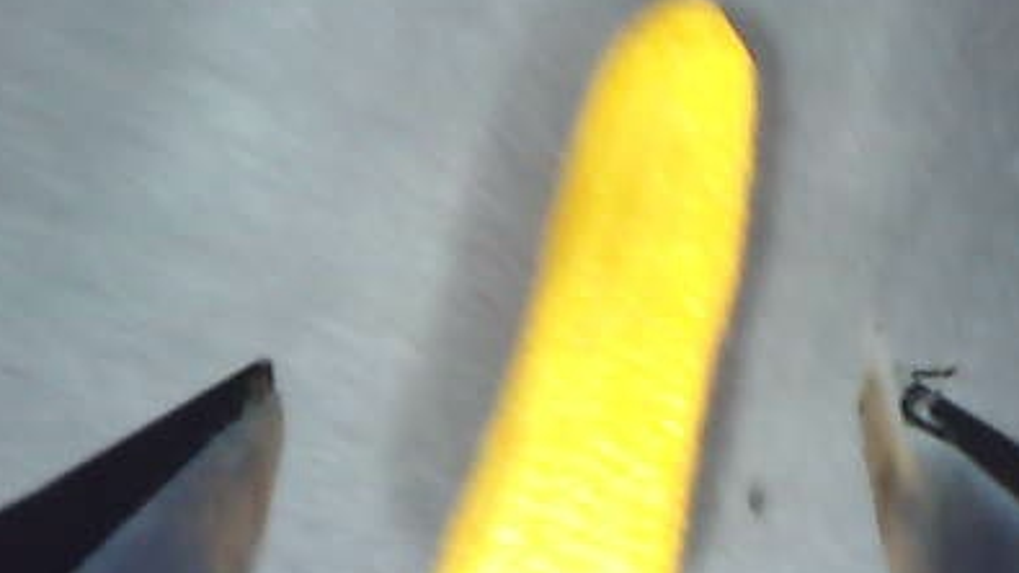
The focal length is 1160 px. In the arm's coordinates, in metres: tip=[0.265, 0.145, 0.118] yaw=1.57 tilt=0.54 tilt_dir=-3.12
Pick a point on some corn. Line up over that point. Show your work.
Corn: pixel (610, 357)
Where the gripper would land: (580, 385)
Error right in the picture ≈ 0.006 m
Error up in the picture ≈ 0.005 m
Picture right, in the arm's axes = (cos(yaw), sin(yaw)) = (cos(1.57), sin(1.57)) = (0.001, 1.000)
Picture up, in the arm's axes = (-sin(yaw), cos(yaw)) = (-1.000, 0.001)
Move = error right × picture right + error up × picture up = 0.006 × (0.001, 1.000) + 0.005 × (-1.000, 0.001) = (-0.005, 0.006) m
Target = tip + move = (0.265, 0.145) + (-0.005, 0.006) = (0.260, 0.151) m
Length of the move = √((-0.005)² + 0.006²) = 0.008 m
Already lined up (within 0.02 m)? 0.008 < 0.02, so yes
